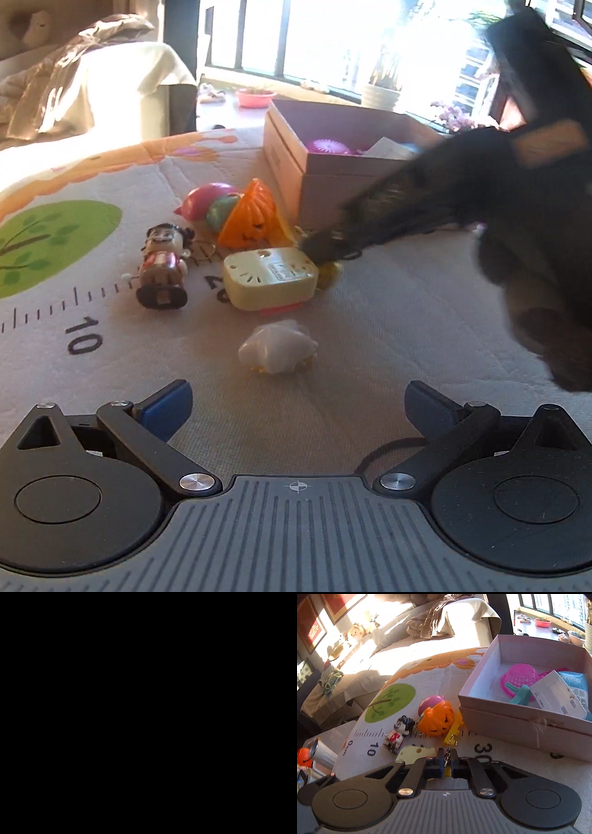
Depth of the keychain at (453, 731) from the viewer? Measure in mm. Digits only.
187
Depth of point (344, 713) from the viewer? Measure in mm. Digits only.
1190
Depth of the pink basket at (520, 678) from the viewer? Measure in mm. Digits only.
183
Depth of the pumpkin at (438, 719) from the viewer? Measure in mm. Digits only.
182
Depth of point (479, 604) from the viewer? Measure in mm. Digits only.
570
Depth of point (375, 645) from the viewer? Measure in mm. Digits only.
1279
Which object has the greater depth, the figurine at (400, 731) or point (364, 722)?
point (364, 722)
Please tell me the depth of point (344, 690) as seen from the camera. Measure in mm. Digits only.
1035
